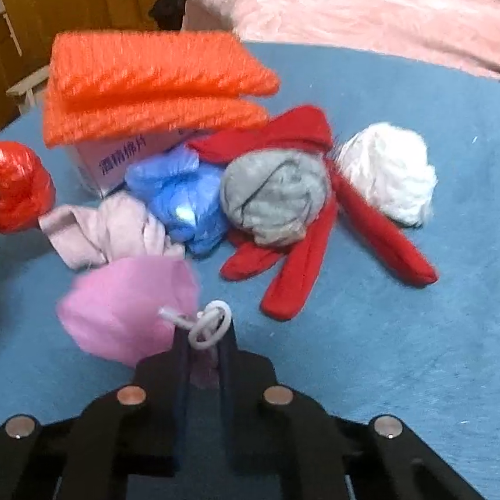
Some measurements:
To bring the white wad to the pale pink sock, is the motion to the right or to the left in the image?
left
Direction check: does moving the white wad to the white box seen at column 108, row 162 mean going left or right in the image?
left
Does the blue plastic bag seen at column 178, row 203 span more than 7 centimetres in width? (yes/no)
no
